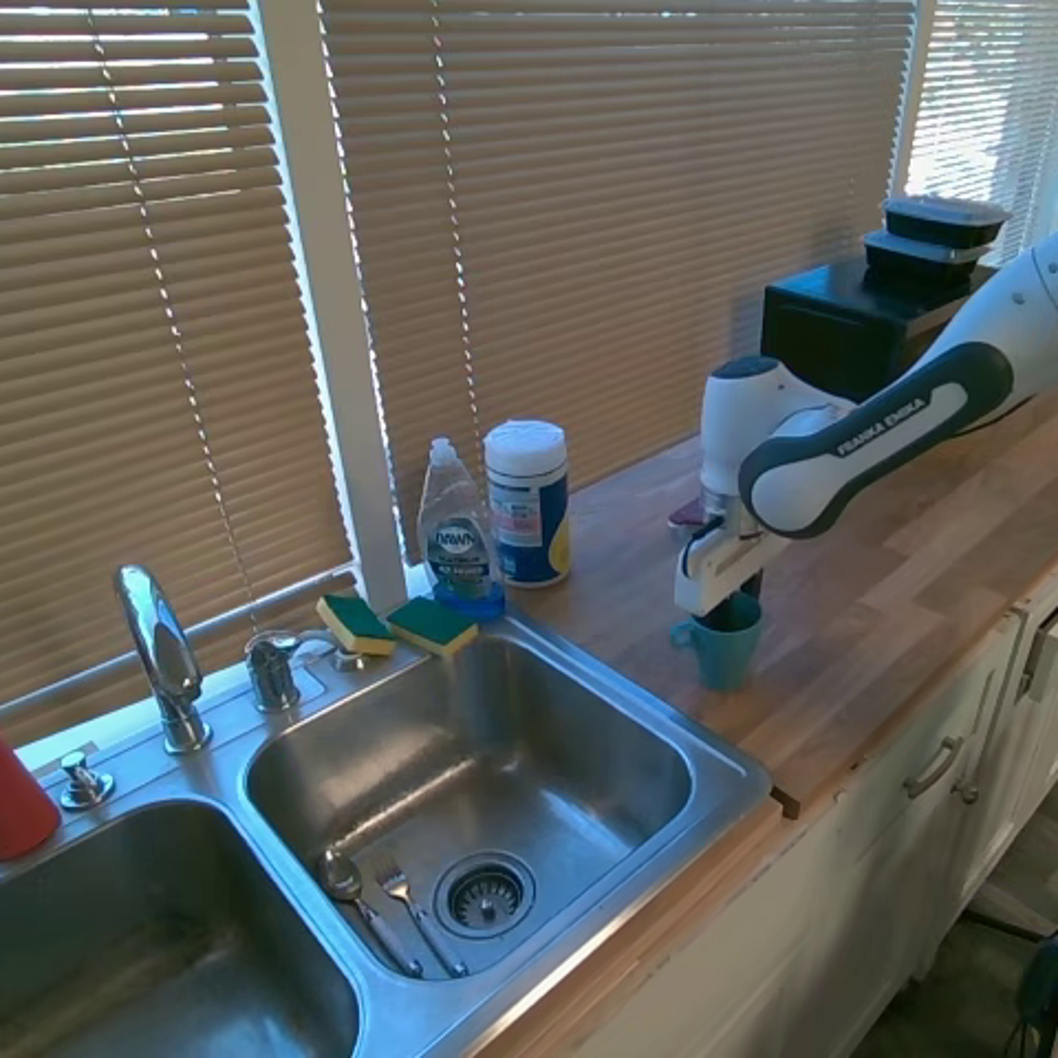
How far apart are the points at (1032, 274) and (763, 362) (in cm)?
26.2
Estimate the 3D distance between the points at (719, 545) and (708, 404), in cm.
14.9
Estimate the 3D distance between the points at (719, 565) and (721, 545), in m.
0.03
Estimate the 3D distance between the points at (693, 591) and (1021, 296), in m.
0.42
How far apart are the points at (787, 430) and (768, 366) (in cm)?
8.1
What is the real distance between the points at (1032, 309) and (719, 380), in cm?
29.1
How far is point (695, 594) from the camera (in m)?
0.94
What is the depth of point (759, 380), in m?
0.87
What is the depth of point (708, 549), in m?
0.93
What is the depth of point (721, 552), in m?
0.94
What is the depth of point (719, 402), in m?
0.89
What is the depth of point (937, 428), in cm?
72.9
